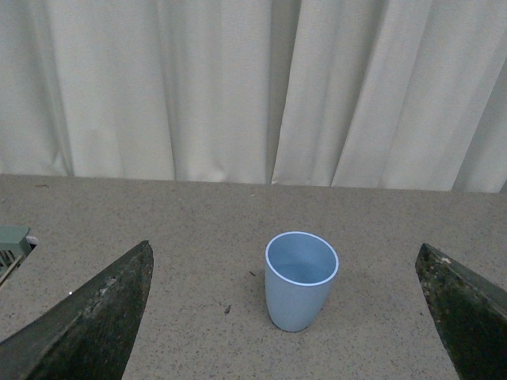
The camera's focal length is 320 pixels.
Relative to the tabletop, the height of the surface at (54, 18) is 28.7 cm.
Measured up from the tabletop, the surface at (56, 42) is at 25.3 cm.
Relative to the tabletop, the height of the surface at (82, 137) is 8.6 cm.
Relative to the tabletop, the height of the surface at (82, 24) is 28.1 cm.
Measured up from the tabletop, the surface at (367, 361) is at 0.0 cm.
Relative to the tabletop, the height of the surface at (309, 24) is 30.3 cm.
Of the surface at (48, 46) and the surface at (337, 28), the surface at (48, 46) is lower.
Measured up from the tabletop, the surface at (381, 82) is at 22.4 cm.
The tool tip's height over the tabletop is 27.7 cm.
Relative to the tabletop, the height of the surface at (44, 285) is 0.0 cm.
